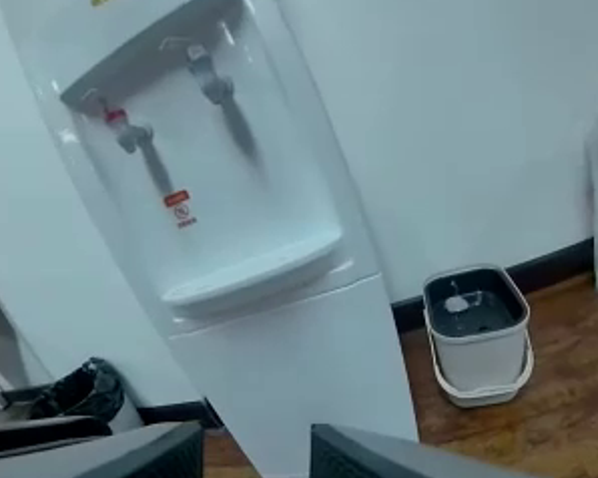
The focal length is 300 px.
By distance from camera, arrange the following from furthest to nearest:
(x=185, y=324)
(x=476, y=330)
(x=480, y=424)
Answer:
(x=476, y=330) → (x=480, y=424) → (x=185, y=324)

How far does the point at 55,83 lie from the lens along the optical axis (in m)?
0.277

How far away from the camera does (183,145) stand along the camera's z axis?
33.0 centimetres

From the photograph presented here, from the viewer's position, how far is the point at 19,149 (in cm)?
49.7

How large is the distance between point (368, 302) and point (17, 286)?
2.871 ft

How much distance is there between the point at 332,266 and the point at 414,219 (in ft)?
1.441

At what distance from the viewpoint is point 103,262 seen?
55.6cm

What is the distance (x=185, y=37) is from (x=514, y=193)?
741 mm

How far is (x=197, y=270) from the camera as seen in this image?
373 mm

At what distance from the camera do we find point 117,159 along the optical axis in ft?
1.080

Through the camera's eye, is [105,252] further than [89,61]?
Yes

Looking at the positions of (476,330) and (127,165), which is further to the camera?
(476,330)

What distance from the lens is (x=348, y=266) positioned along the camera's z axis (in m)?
0.330

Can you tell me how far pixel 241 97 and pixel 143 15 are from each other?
0.137m

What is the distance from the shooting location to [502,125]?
624 millimetres

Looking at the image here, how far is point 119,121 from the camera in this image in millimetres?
278

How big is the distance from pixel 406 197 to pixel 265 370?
49.8 cm

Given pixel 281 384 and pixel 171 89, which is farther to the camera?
pixel 281 384

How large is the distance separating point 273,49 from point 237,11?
6.0cm

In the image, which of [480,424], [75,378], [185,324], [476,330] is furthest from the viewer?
[75,378]

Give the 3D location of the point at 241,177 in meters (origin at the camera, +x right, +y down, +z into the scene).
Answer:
(-0.064, -0.070, 0.338)

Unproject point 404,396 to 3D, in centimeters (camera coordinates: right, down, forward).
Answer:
(15.4, 21.9, 38.6)

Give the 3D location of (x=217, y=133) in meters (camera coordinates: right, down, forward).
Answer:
(-0.089, -0.119, 0.325)
